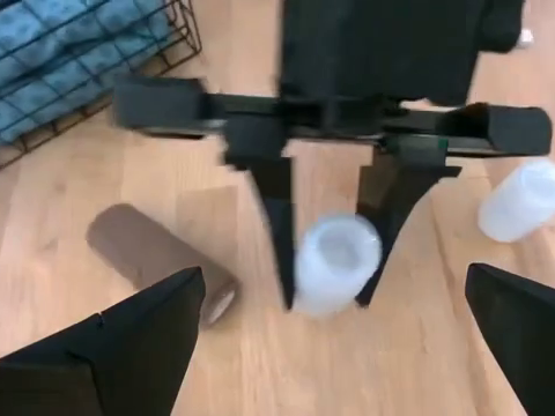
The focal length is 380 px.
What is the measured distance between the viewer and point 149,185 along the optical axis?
302mm

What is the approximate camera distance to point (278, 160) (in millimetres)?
148

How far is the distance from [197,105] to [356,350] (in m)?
0.174

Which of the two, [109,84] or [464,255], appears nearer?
[464,255]

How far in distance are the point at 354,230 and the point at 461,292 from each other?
0.129 metres

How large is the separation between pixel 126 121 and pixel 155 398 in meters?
0.094

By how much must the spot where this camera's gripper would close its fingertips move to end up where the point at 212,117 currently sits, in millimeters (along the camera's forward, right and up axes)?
(40, -43, 56)

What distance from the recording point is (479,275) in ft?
0.317

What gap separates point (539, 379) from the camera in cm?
7.5

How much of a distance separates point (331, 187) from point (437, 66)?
0.600 ft

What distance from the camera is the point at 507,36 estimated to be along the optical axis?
0.094 meters

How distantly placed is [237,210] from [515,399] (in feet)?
0.699

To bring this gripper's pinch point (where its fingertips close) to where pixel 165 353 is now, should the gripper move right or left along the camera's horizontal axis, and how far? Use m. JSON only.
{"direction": "left", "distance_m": 0.042}

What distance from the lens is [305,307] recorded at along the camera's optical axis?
0.582ft

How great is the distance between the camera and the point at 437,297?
23.3 cm

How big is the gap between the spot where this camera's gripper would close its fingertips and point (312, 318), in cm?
14.3

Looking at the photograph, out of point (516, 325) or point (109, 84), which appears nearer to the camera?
point (516, 325)

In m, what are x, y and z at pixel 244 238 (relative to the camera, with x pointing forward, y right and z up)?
(0.272, -0.023, -0.022)

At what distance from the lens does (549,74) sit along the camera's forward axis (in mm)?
289

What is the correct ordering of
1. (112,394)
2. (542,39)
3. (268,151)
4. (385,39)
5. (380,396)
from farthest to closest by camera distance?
(542,39)
(380,396)
(268,151)
(385,39)
(112,394)

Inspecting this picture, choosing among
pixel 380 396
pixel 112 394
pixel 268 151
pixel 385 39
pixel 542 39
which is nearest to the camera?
pixel 112 394

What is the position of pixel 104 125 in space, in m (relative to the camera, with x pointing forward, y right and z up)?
(0.332, -0.148, 0.071)

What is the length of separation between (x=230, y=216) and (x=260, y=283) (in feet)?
0.185

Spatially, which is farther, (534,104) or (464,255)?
(534,104)

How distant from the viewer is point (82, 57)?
303 millimetres

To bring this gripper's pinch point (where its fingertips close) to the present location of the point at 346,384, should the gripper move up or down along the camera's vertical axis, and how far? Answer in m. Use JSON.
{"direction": "down", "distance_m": 0.086}

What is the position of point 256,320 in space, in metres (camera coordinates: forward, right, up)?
(0.246, -0.014, -0.074)
